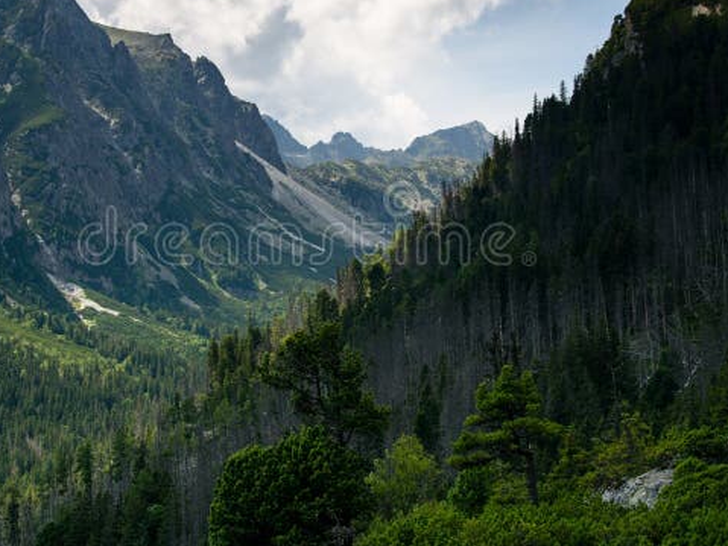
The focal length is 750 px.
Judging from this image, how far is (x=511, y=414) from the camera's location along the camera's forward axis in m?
46.9

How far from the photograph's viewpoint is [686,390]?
7510 cm

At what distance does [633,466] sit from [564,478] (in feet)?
25.0

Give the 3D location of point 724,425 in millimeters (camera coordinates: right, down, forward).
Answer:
(26734, 11257, 58839)

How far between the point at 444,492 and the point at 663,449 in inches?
1034

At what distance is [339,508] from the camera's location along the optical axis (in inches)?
1671

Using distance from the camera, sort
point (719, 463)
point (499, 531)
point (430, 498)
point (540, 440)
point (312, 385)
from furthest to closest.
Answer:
1. point (430, 498)
2. point (540, 440)
3. point (312, 385)
4. point (719, 463)
5. point (499, 531)

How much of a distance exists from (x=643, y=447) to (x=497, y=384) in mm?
12820

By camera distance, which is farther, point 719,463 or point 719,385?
point 719,385

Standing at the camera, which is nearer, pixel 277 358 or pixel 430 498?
pixel 277 358

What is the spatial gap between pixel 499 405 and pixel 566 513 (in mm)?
10867

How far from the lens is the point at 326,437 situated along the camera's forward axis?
43446 millimetres

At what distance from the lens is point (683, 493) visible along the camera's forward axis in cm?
3187

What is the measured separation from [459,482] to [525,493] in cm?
429

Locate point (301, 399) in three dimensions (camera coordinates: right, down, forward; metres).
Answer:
(-3.92, 7.78, 46.47)

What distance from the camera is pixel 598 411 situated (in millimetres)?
78753

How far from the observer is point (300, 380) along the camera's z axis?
4702cm

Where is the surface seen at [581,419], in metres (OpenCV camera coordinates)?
(21.90, 14.75, 78.93)

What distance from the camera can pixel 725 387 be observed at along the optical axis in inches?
2510

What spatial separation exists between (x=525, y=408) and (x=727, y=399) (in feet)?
84.4

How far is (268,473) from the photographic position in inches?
1676

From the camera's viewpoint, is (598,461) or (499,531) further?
(598,461)

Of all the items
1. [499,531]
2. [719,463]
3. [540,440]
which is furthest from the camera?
[540,440]
